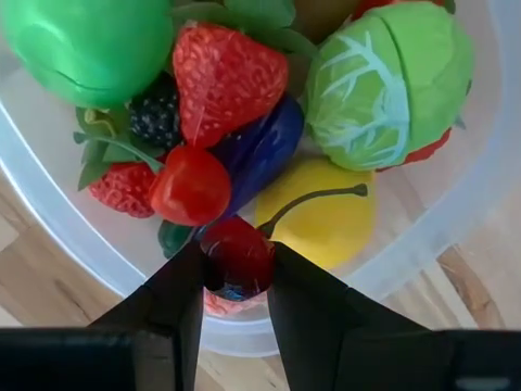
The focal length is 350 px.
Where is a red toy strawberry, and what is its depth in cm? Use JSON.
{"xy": [231, 72], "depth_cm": 9.9}
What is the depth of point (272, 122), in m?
0.110
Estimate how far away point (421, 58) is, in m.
0.096
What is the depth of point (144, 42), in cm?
10.1
